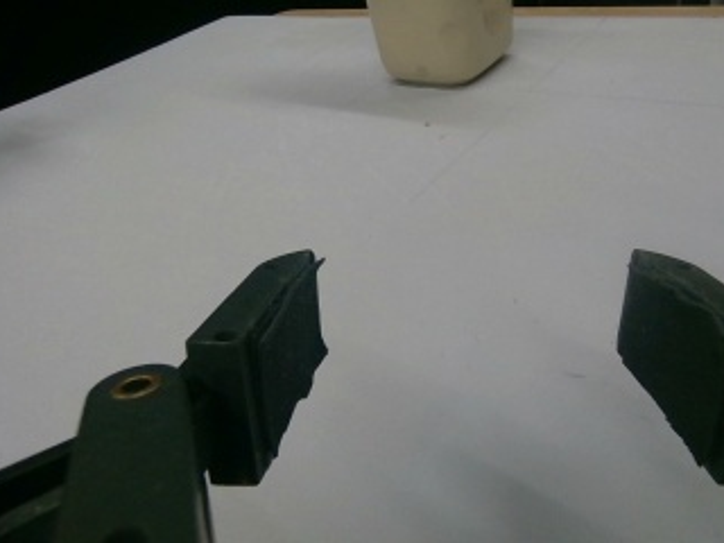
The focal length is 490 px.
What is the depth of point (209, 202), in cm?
27.4
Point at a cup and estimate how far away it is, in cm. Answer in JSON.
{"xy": [440, 37], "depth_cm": 31.2}
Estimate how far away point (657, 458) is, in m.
0.130
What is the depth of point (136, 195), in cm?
29.7
